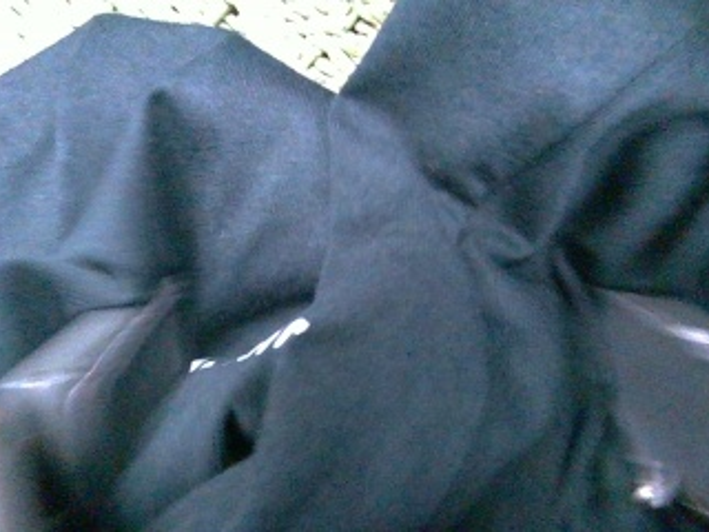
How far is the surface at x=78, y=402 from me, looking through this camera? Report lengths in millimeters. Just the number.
69
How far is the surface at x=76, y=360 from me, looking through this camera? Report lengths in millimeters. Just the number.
73
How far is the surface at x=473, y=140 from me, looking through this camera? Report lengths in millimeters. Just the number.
94
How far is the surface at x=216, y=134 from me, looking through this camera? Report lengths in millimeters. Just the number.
97
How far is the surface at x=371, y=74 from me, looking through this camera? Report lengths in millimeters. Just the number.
98
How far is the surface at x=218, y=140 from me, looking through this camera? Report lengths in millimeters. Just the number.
97
